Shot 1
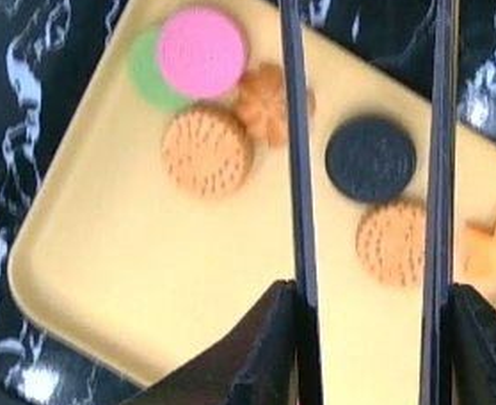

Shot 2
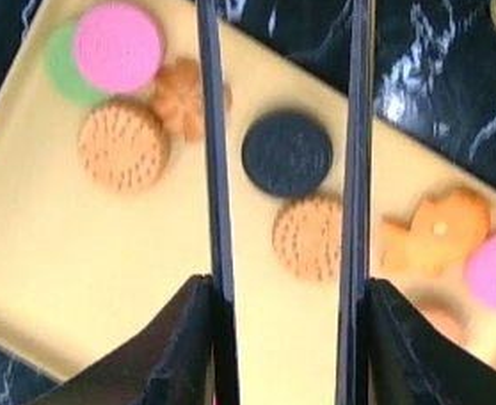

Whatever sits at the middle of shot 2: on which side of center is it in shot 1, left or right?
right
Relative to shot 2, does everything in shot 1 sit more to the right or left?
right
